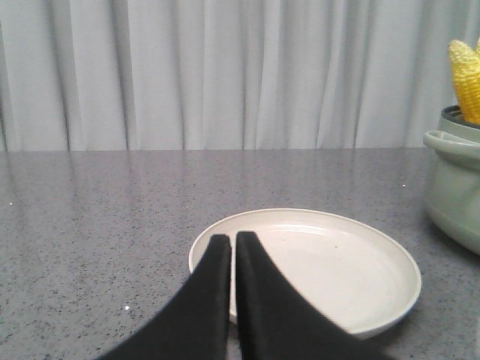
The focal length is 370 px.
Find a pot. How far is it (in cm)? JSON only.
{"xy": [452, 194], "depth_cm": 36.7}
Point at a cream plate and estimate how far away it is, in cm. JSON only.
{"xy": [354, 273], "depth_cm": 33.6}
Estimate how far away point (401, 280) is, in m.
0.310
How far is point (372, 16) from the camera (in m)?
0.730
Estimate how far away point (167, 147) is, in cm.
79.3
